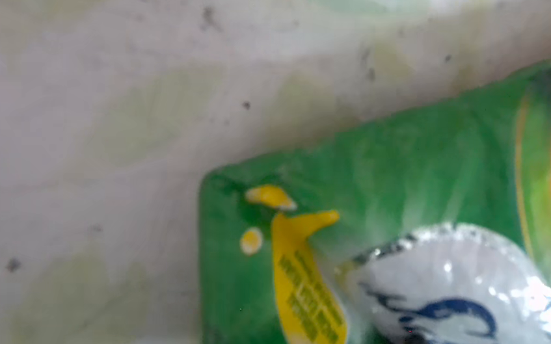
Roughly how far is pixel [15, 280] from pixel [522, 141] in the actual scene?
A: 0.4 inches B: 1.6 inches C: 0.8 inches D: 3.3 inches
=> D
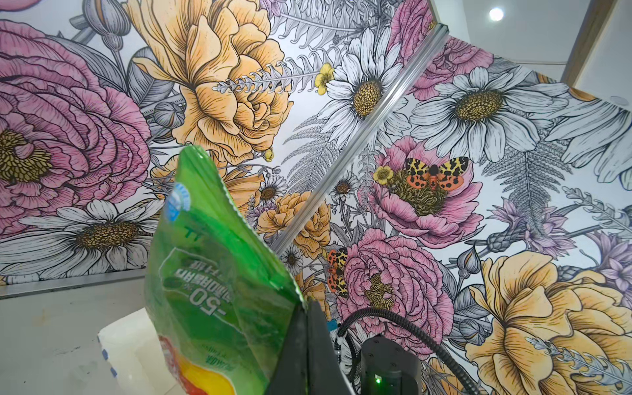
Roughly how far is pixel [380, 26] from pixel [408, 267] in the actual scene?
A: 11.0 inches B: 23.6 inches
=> B
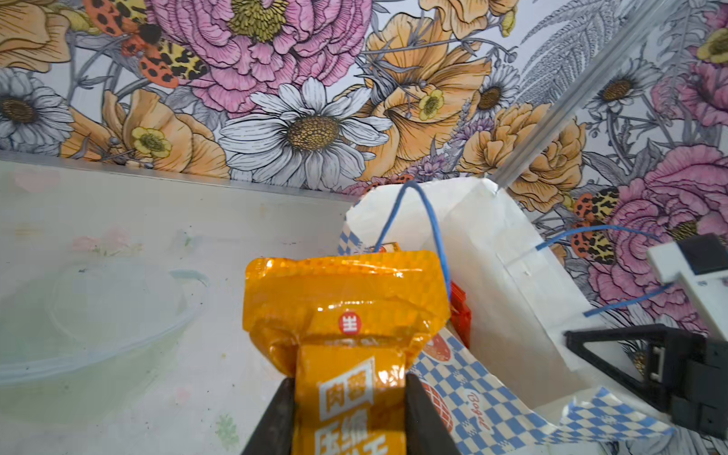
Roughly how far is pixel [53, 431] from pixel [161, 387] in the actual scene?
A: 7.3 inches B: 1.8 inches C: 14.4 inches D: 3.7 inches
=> D
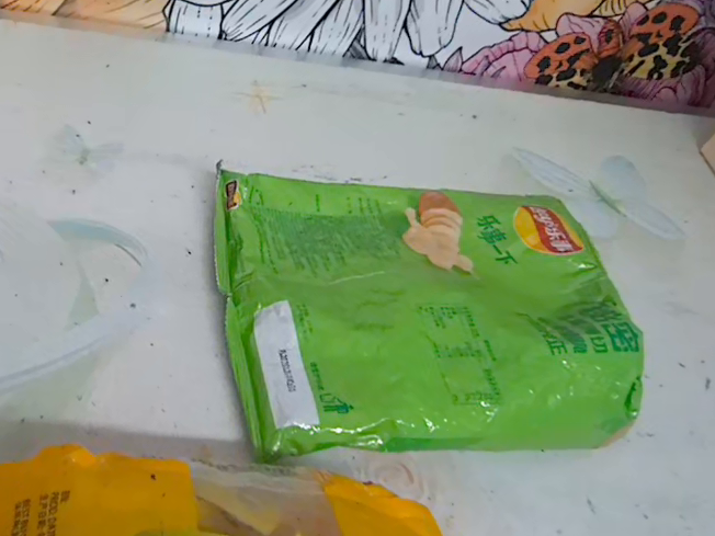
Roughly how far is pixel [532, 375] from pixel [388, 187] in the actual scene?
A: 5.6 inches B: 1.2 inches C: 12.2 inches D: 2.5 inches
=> A
